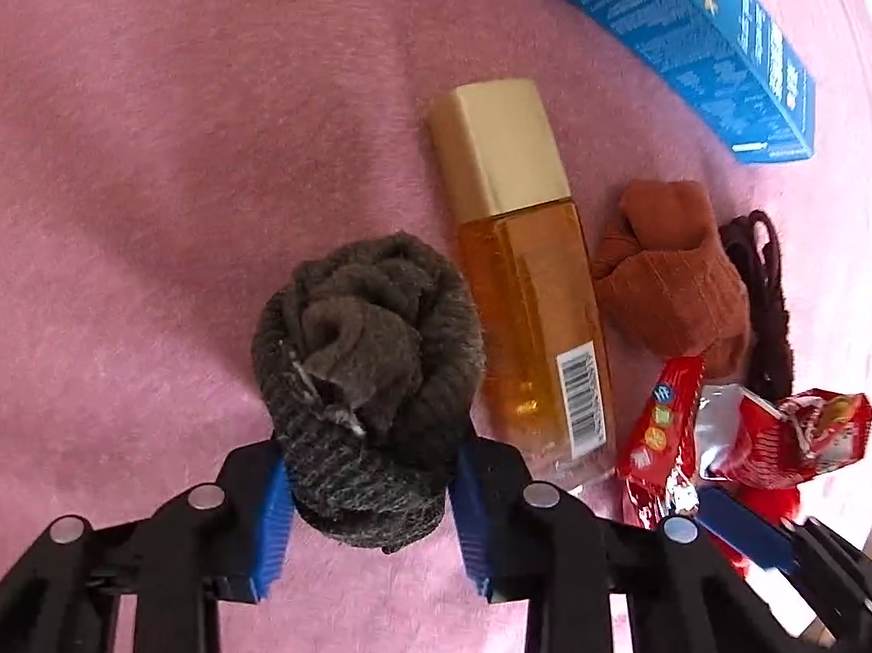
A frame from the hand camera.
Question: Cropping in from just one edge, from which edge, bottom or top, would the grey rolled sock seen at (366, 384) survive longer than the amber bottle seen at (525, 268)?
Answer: top

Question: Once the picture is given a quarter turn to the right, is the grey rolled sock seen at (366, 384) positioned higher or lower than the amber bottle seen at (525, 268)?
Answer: higher

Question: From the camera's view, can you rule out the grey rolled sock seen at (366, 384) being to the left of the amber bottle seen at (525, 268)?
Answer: no

